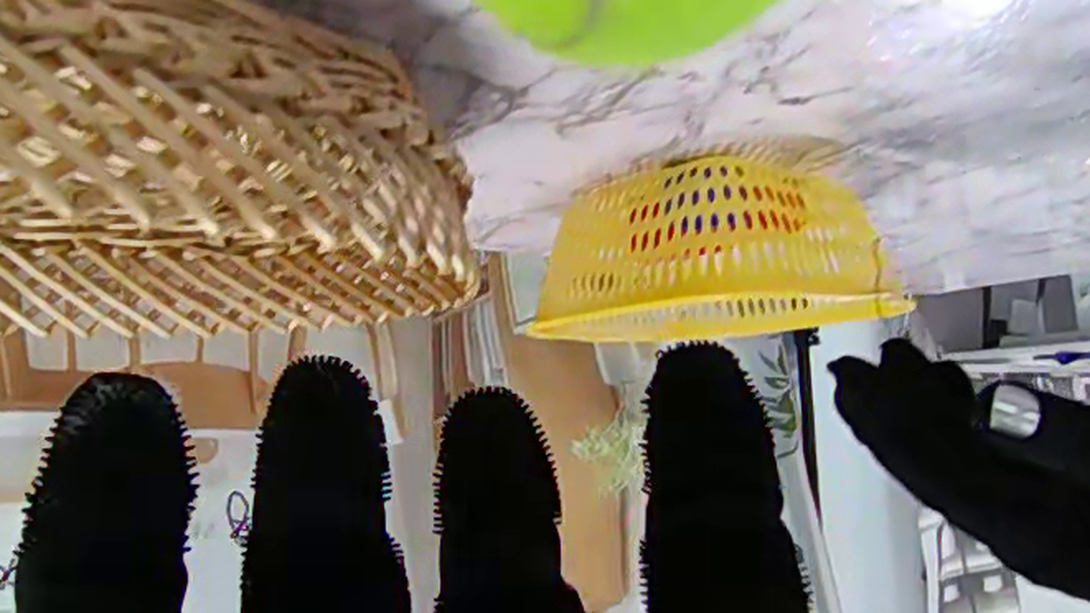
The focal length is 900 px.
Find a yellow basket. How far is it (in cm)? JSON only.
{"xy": [718, 246], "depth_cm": 37.8}
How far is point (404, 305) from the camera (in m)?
0.345
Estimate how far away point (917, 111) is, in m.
0.366
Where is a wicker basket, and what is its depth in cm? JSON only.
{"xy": [35, 144], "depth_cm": 17.7}
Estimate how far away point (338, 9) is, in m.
0.255
